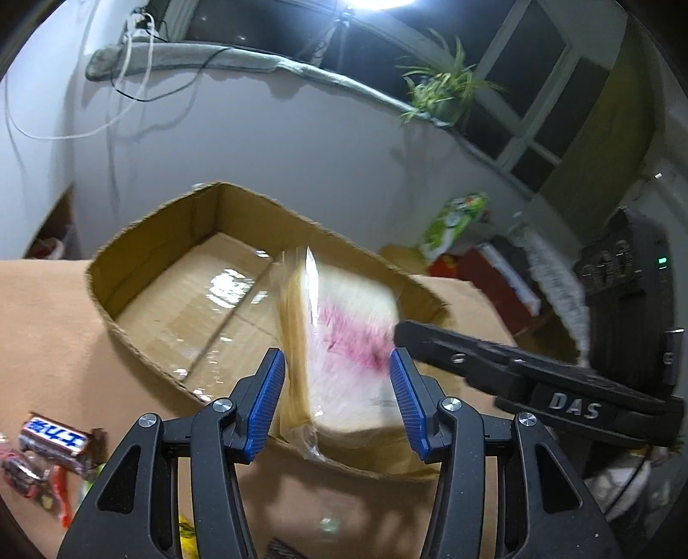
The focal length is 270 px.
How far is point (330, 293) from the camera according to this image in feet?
0.417

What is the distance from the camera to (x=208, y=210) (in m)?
0.229

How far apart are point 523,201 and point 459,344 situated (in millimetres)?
1159

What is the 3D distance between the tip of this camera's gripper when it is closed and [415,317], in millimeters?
145

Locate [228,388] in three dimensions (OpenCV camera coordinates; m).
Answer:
(-0.078, 0.072, 0.164)

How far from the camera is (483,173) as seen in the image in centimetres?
74.6

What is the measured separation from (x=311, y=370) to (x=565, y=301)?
1200 mm

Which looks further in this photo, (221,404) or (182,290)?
(182,290)

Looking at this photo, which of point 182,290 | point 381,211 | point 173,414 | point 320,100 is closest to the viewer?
point 173,414

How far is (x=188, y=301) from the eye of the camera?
191 mm

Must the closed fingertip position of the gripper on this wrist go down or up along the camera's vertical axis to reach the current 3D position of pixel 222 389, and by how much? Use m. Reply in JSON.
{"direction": "down", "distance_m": 0.038}

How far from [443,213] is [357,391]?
0.863 metres

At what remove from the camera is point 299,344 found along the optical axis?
10.7 cm

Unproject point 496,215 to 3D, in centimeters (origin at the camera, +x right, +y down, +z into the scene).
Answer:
(65.7, -29.4, 93.6)

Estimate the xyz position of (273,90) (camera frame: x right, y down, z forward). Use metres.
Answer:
(-0.135, -0.399, 0.419)

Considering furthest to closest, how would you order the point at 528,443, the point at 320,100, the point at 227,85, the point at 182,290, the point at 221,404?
the point at 320,100 > the point at 227,85 > the point at 182,290 > the point at 221,404 > the point at 528,443

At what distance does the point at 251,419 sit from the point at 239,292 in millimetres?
166

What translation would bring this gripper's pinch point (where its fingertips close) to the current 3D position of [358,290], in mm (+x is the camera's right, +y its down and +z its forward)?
(10, -32, 9)

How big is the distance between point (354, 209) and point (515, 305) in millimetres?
570

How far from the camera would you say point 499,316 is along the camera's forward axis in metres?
0.716

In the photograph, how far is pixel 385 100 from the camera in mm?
497

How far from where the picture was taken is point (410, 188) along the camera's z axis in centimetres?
73.1

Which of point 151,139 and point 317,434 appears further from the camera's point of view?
point 151,139

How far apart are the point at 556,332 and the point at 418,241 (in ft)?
3.174

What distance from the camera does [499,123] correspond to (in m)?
1.345

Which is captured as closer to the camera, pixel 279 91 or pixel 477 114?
pixel 279 91

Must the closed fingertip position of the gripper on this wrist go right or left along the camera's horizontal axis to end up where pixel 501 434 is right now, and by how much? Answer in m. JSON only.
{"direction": "right", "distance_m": 0.050}
